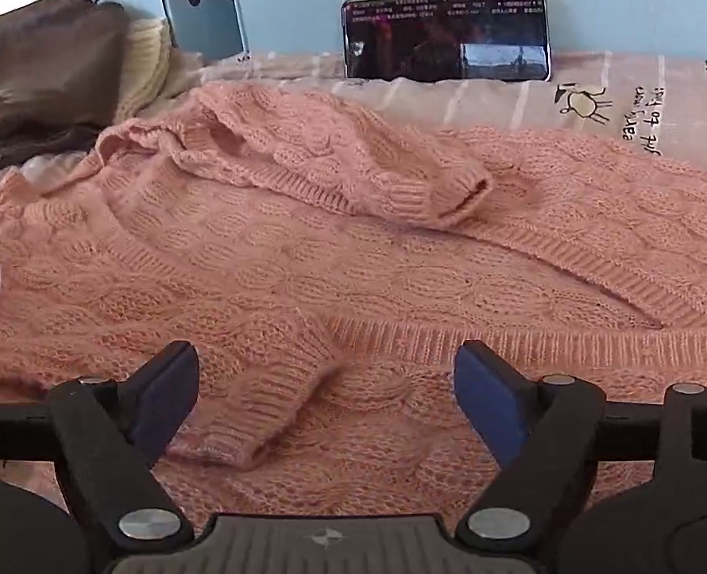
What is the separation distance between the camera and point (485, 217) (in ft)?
0.759

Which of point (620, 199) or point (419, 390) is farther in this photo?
point (620, 199)

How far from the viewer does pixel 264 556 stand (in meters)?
0.055

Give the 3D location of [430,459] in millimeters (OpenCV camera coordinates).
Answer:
(21, 47, 156)

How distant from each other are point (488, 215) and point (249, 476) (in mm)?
138

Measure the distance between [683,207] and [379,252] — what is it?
0.422ft

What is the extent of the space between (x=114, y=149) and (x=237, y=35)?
0.290 m

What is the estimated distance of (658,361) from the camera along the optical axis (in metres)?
0.160

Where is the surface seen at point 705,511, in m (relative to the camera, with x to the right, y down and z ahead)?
(0.041, 0.028, 0.057)

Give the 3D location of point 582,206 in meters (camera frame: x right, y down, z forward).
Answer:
(0.093, -0.030, 0.226)

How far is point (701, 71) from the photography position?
0.376 m

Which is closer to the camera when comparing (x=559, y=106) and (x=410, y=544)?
(x=410, y=544)

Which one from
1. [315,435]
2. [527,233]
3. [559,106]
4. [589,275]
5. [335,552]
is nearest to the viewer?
[335,552]

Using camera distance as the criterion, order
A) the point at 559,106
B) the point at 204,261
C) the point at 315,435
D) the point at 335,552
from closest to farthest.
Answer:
the point at 335,552
the point at 315,435
the point at 204,261
the point at 559,106

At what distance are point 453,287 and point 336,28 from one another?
0.326 metres

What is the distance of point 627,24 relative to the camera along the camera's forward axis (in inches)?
15.70

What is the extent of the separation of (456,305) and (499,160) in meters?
0.098

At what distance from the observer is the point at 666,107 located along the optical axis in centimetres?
30.1

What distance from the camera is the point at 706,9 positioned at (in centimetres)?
37.5

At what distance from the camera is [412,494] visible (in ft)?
0.487

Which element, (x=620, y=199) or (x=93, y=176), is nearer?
(x=620, y=199)

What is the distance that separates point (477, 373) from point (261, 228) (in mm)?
168

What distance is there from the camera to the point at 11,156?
0.381 meters
